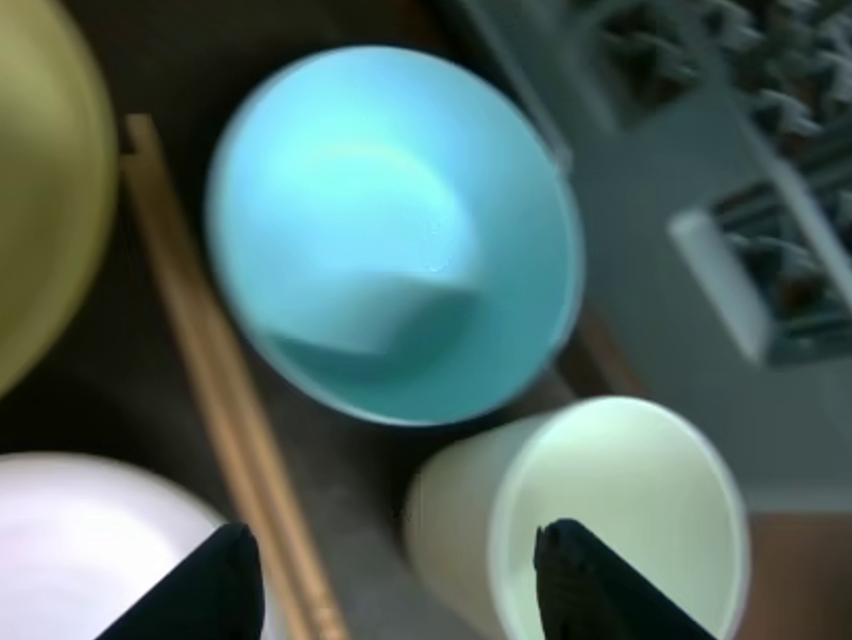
Prompt: Does a leftward translation of the gripper move it away from the pale cup near (619, 504)?
Response: Yes

Prompt: The chopsticks near (209, 335) is the destination. Which way should the pale cup near (619, 504) be pushed: left or right?
Response: Left

Prompt: which way does the chopsticks near (209, 335) move in the image to get to the pale cup near (619, 504), up or down?
Response: Down

Prompt: Would the gripper's fingertips pass the chopsticks near (209, 335) on a forward move of 22 cm?
Response: Yes

